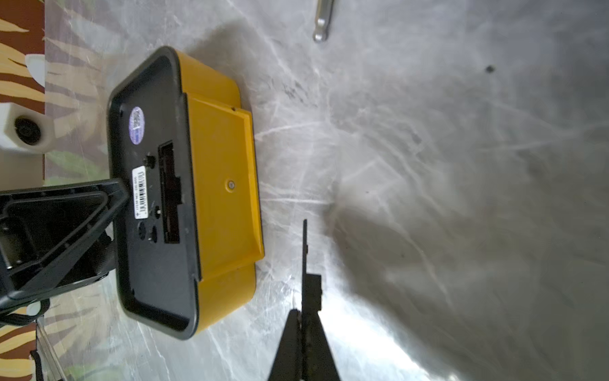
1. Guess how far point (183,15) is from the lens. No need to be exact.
7 inches
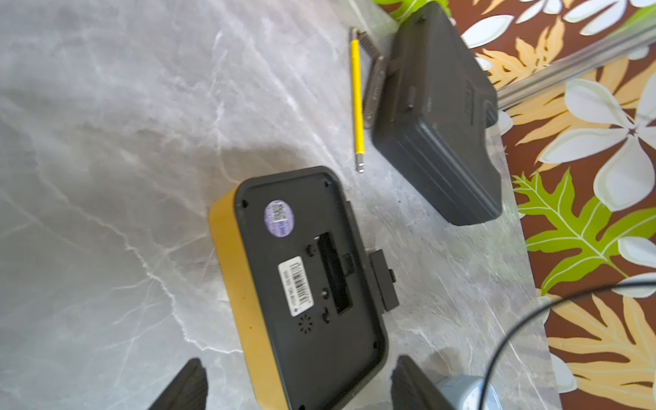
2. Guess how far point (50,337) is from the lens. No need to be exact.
5 inches
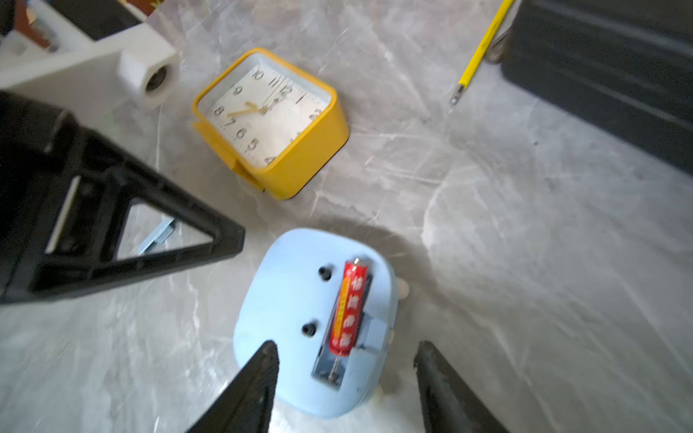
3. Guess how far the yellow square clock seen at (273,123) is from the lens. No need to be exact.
9 inches
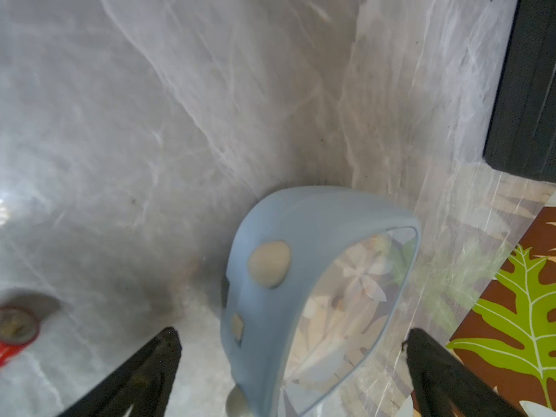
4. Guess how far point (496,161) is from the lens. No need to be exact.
8 inches
